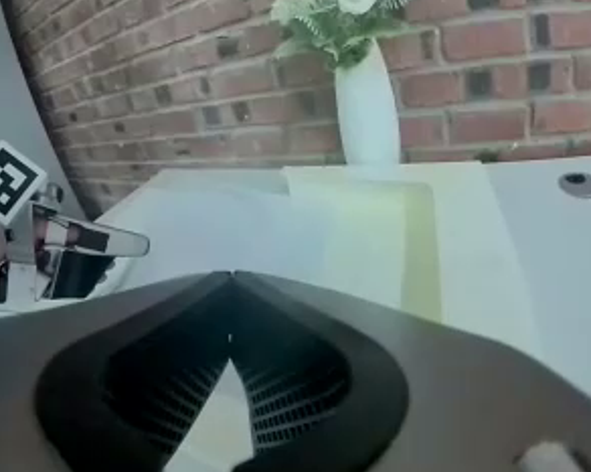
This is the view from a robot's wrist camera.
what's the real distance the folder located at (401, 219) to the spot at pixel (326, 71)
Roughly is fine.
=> Around 23cm.
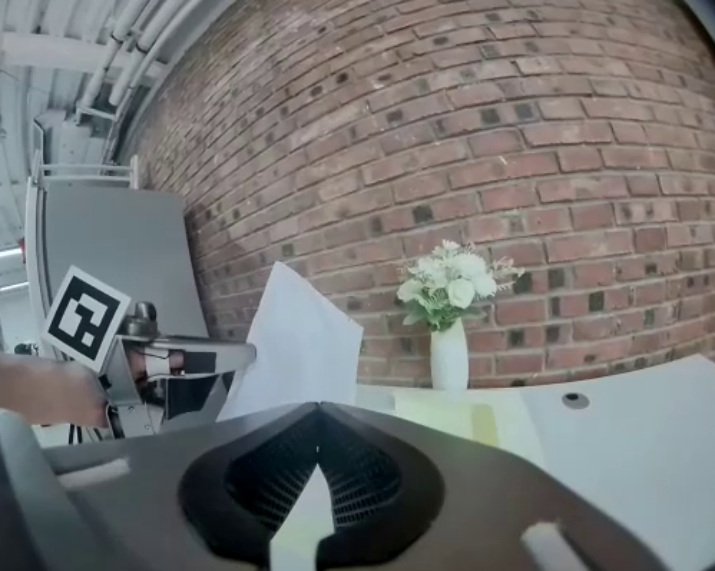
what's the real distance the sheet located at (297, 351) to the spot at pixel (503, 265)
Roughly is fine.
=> Around 42cm.
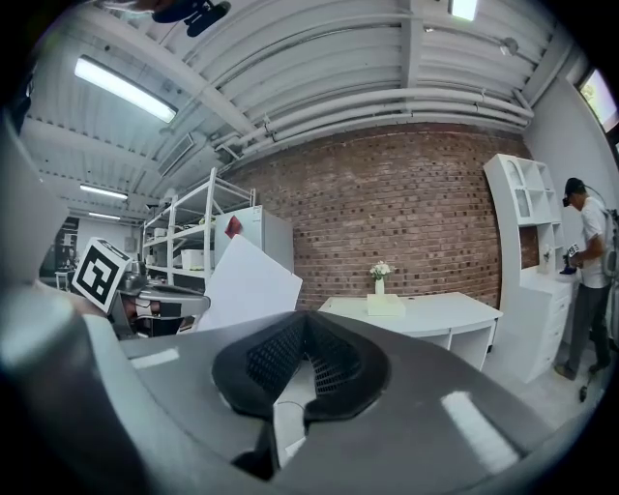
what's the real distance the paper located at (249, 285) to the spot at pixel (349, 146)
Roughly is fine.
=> Around 170cm.
